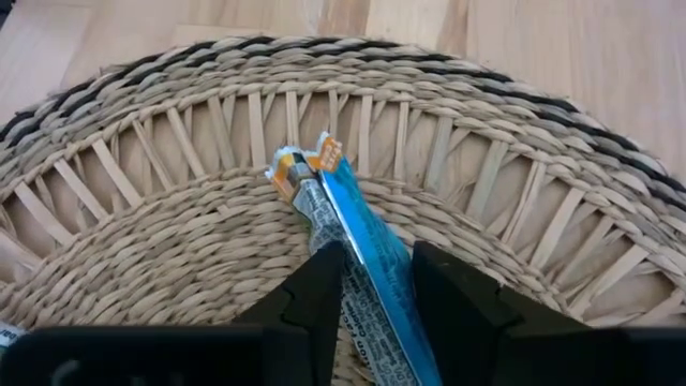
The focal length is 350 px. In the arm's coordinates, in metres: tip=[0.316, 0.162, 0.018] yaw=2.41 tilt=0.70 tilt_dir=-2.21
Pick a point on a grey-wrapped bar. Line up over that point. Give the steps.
Grey-wrapped bar: at (319, 227)
Where the gripper would land: (378, 254)
Offset right in the image ≈ -0.019 m
Offset up in the image ≈ 0.009 m
Image right, in the arm's axes = (cos(yaw), sin(yaw)) = (cos(2.41), sin(2.41)) = (-0.744, 0.668)
Image up, in the arm's axes = (-sin(yaw), cos(yaw)) = (-0.668, -0.744)
Move = offset right × image right + offset up × image up = -0.019 × (-0.744, 0.668) + 0.009 × (-0.668, -0.744) = (0.008, -0.019) m
New position = tip + move = (0.316, 0.162) + (0.008, -0.019) = (0.324, 0.143) m
Length of the move = √(0.008² + (-0.019)²) = 0.021 m
Already lined up (within 0.02 m)? 0.021 ≥ 0.02, so no
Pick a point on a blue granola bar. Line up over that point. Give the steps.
Blue granola bar: at (359, 219)
Where the gripper would land: (378, 254)
Offset right in the image ≈ -0.006 m
Offset up in the image ≈ 0.011 m
Image right, in the arm's axes = (cos(yaw), sin(yaw)) = (cos(2.41), sin(2.41)) = (-0.744, 0.668)
Image up, in the arm's axes = (-sin(yaw), cos(yaw)) = (-0.668, -0.744)
Move = offset right × image right + offset up × image up = -0.006 × (-0.744, 0.668) + 0.011 × (-0.668, -0.744) = (-0.003, -0.012) m
New position = tip + move = (0.316, 0.162) + (-0.003, -0.012) = (0.313, 0.150) m
Length of the move = √((-0.003)² + (-0.012)²) = 0.012 m
Already lined up (within 0.02 m)? 0.012 < 0.02, so yes
